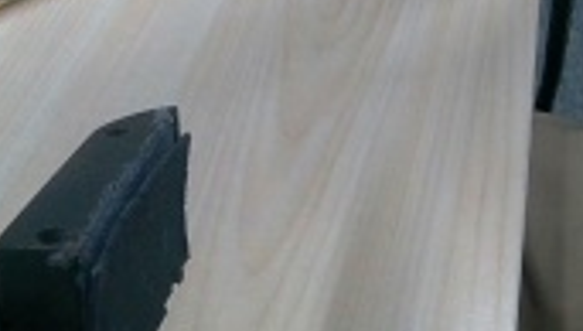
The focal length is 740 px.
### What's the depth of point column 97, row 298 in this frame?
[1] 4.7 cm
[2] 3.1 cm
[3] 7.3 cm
3

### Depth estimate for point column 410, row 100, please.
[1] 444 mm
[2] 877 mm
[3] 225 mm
3

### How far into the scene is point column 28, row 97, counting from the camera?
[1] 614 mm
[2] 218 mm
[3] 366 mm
2

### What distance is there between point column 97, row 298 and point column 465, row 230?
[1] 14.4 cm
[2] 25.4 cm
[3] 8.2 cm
1

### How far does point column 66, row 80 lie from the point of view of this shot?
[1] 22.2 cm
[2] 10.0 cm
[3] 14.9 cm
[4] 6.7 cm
1

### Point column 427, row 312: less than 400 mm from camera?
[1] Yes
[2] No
1

